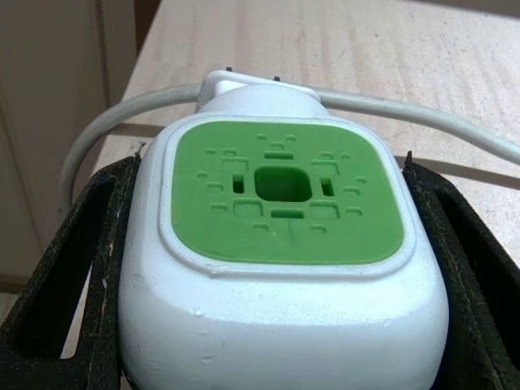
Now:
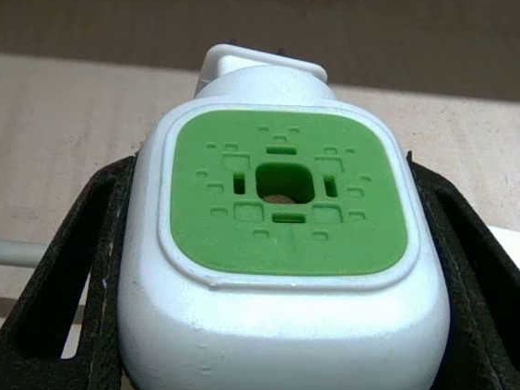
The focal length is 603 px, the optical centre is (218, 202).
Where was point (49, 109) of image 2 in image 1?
[268, 12]
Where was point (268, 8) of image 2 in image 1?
out of view
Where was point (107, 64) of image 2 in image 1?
out of view
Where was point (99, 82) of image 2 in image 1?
out of view
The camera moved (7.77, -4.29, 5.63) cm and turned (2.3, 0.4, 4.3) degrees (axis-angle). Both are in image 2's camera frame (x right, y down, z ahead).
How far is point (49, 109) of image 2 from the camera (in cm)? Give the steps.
Match in image 1: (268, 12)
Lens distortion: small
Without the rotation = (268, 12) rotated by (-2.3, -0.4, -4.3) degrees = (250, 35)
Parallax in x = 250 - 49 = 201 px
Pixels from centre = 250 - 218 = 32 px
Depth = (focal length * move right - pixels from centre * move ahead) / parallax = (603 * 7.77 - 32 * 5.63) / 201 = (4685.31 - 180.16) / 201 = 4505.15 / 201 = 22.4 cm
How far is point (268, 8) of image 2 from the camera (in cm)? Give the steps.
Match in image 1: out of view, so can't triangulate
Depth ~ 27.3 cm
